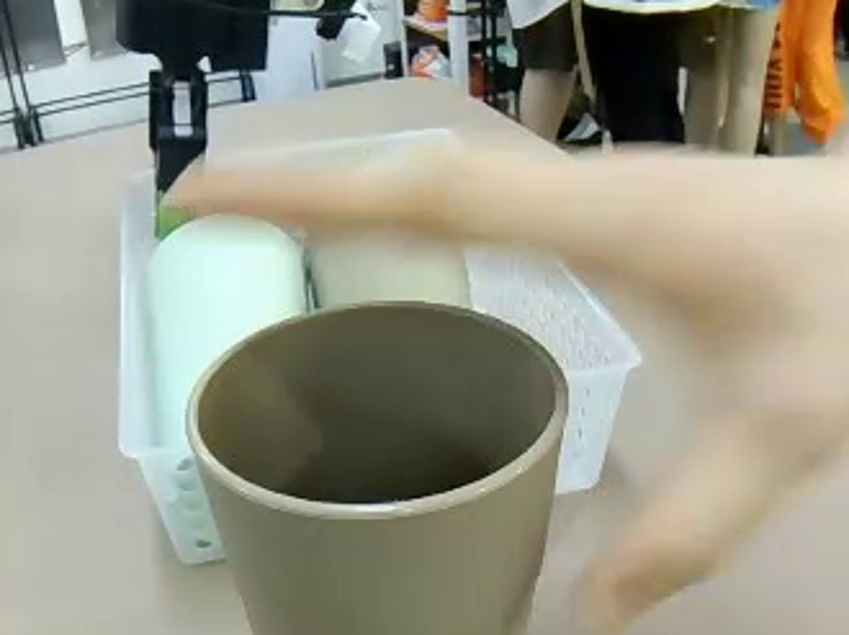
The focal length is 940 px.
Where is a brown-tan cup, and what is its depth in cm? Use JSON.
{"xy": [374, 443], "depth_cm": 25.4}
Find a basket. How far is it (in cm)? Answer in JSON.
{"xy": [585, 322], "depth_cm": 40.0}
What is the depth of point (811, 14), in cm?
212.6
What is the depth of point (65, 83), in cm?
368.5
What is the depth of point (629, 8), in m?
1.62
